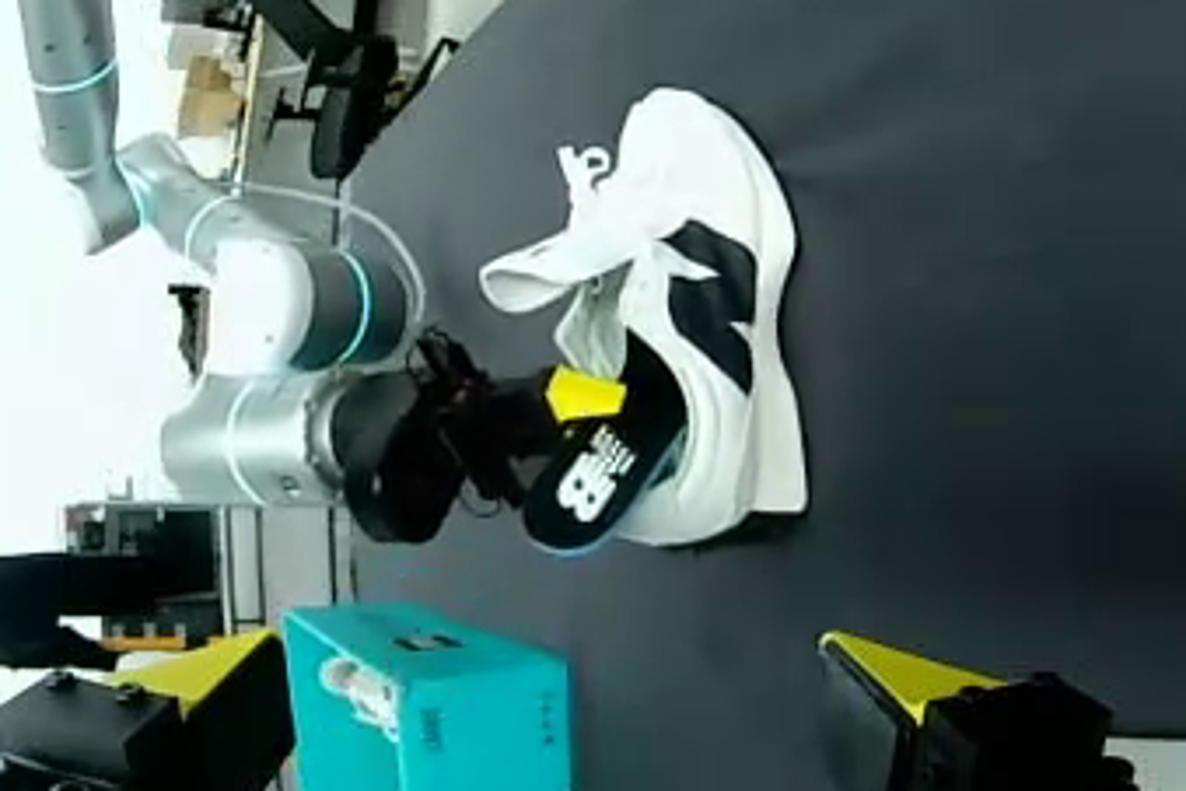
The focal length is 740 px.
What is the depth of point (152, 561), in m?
2.19
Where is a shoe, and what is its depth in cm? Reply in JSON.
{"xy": [673, 253], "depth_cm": 40.5}
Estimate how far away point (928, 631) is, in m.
0.33
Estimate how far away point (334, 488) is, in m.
0.47
